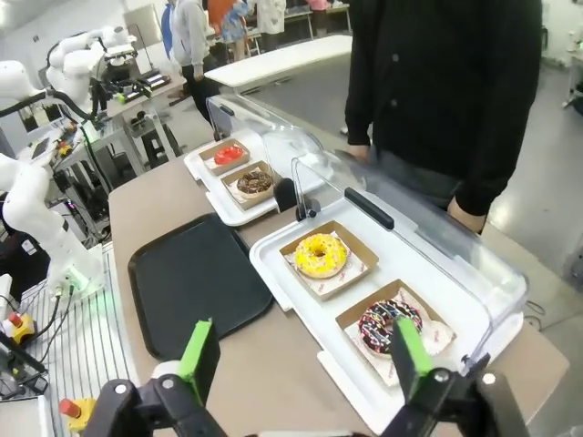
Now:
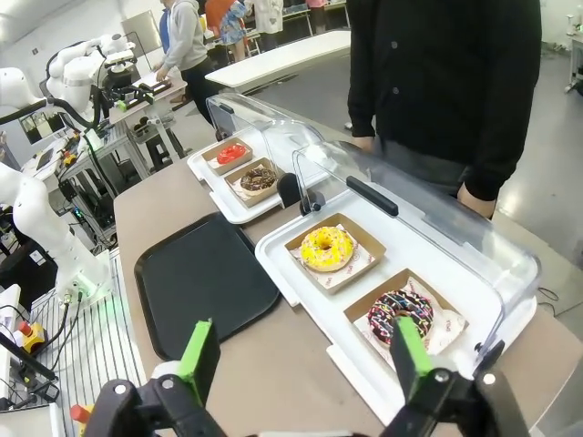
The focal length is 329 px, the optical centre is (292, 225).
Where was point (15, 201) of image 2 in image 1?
[9, 191]
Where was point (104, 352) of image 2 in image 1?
[94, 347]
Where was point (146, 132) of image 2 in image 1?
[142, 126]
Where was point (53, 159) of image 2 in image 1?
[48, 149]
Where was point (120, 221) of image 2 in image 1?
[115, 217]
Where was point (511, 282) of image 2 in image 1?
[500, 299]
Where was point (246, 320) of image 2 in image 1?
[239, 323]
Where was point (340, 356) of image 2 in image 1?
[330, 362]
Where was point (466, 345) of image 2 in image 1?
[454, 356]
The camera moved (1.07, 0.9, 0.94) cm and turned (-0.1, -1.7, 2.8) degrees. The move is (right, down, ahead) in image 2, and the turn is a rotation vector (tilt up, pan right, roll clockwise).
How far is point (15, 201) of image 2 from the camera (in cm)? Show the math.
Same point in image 1: (9, 191)
Lens distortion: too large to triangulate
Estimated depth ≈ 64.9 cm
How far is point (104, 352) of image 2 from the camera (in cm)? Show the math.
Same point in image 1: (94, 347)
Lens distortion: too large to triangulate
Estimated depth ≈ 72.3 cm
